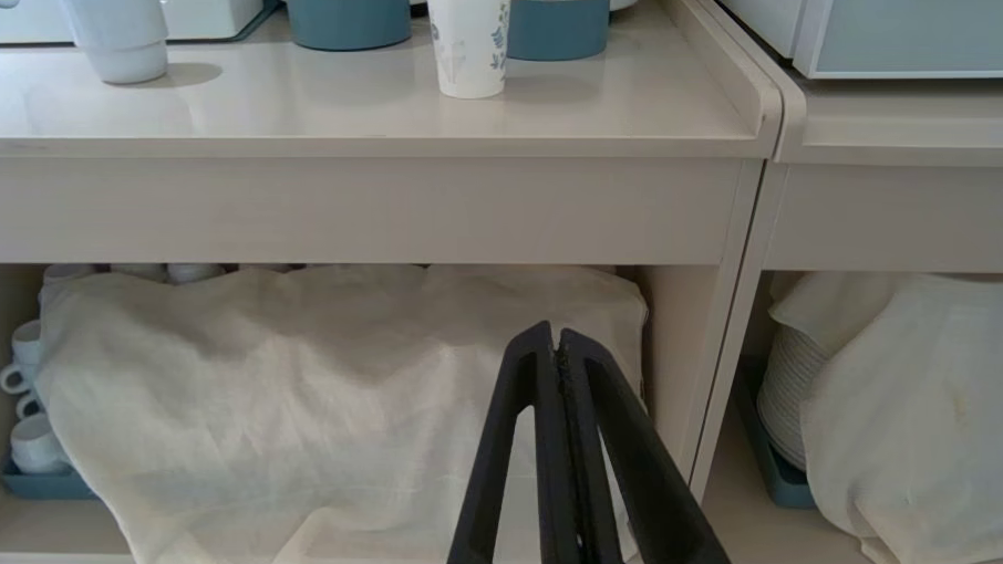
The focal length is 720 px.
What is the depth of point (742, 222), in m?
0.547
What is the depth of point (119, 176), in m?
0.528
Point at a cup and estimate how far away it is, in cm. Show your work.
Pixel: (111, 6)
Opposite edges: (74, 37), (163, 14)
Apparent size = sqrt((163 - 74)^2 + (37 - 14)^2) = 92 px
True size ≈ 7.2 cm
Distance = focal length * true size / apparent size = 720 * 7.2 / 92 = 56.3 cm
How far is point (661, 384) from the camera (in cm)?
77.4
